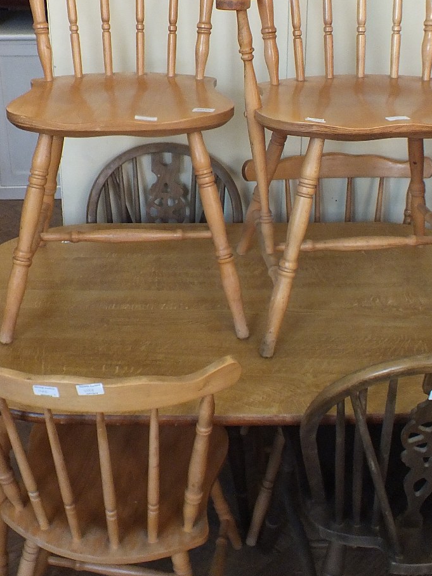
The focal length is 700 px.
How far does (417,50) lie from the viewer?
1.72m

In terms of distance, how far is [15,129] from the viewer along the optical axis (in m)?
2.93

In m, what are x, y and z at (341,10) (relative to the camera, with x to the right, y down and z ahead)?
(0.31, -0.68, 1.69)

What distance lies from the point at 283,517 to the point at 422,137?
2.83ft

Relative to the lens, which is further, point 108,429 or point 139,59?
point 139,59

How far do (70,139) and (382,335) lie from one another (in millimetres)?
1016

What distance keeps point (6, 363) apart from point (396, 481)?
0.69 m

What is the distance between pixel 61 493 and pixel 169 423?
193 mm

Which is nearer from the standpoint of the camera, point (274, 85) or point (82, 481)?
point (82, 481)

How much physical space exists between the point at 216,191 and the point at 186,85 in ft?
0.89

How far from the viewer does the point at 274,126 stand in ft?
3.88

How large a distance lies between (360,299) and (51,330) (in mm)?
616

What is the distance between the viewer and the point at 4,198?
313 centimetres

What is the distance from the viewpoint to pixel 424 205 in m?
1.55

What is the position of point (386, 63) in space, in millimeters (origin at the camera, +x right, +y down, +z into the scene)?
(433, -569, 1741)

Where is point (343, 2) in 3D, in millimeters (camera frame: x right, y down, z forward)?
(313, -702, 1684)

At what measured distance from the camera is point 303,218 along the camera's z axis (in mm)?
1216

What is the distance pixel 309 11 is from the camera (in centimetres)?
168

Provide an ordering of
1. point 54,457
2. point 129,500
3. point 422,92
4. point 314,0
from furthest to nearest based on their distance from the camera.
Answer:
1. point 314,0
2. point 422,92
3. point 129,500
4. point 54,457

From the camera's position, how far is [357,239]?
1.31 m

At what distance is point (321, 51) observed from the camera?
1.72m

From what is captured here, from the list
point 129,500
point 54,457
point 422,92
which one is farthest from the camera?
point 422,92

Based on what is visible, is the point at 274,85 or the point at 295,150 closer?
the point at 274,85
